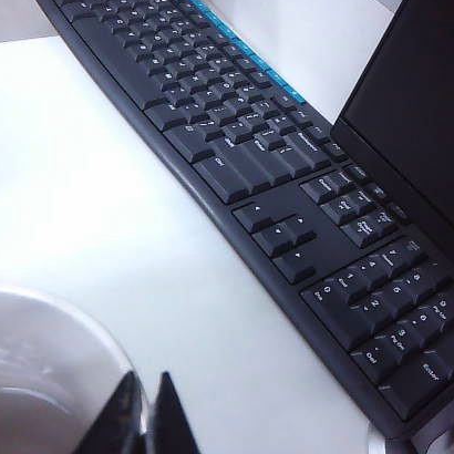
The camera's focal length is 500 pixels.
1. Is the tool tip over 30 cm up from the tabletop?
nope
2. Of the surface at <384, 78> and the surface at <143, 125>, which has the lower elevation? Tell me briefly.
It's the surface at <143, 125>.
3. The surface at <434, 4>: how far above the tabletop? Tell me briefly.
Its height is 17 cm.
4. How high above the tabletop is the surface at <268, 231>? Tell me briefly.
It's 3 cm up.
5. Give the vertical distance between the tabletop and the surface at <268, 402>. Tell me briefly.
It's 0 cm up.
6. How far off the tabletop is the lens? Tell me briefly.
It's 25 cm up.
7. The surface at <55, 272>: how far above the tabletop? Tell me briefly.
It's 0 cm up.
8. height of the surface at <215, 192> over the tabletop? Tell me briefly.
Its height is 2 cm.
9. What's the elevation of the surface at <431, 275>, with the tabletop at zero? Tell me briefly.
It's 3 cm up.
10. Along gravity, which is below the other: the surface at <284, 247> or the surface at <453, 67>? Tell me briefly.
It's the surface at <284, 247>.
